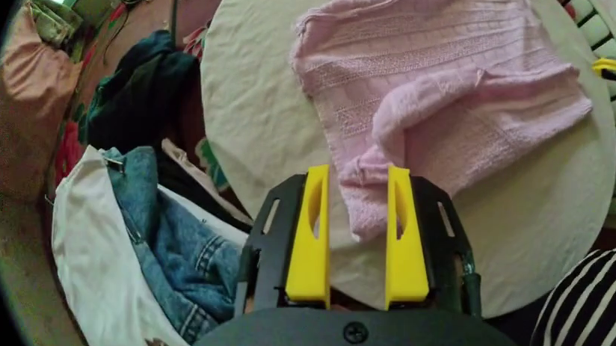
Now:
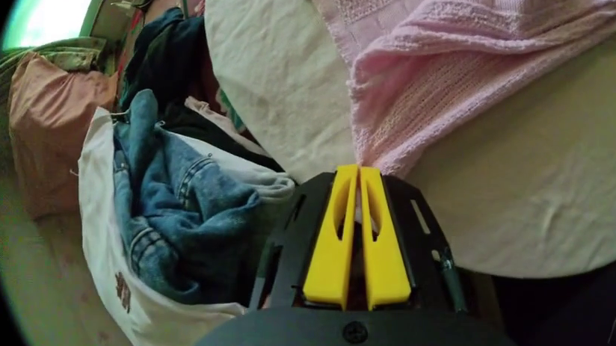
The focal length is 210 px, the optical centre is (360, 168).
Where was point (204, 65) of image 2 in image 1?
[185, 111]
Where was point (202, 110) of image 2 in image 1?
[181, 160]
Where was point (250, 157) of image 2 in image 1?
[238, 225]
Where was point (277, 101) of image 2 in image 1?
[274, 186]
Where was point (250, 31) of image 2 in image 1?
[251, 109]
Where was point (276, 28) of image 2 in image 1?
[279, 119]
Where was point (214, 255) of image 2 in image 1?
hidden
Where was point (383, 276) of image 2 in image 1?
moved
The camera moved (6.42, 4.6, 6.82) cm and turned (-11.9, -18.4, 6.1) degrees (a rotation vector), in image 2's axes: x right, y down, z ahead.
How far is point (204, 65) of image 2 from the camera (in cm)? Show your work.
In image 1: (185, 111)
Lens distortion: too large to triangulate
Estimated depth ≈ 31.0 cm
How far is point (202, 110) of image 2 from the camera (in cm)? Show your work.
In image 1: (181, 160)
Lens distortion: too large to triangulate
Estimated depth ≈ 29.4 cm
